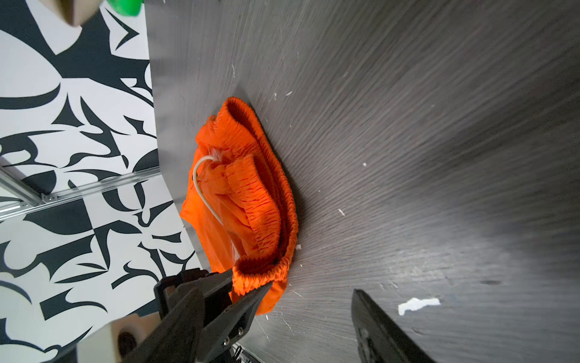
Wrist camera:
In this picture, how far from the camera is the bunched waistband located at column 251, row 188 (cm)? 19 cm.
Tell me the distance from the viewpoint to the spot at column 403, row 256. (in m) 0.13 m.
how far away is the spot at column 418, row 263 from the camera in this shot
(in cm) 12 cm.
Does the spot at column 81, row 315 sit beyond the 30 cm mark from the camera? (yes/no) Yes.
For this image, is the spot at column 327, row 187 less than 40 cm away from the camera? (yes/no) Yes.
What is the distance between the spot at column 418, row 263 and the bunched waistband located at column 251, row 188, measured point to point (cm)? 14 cm.
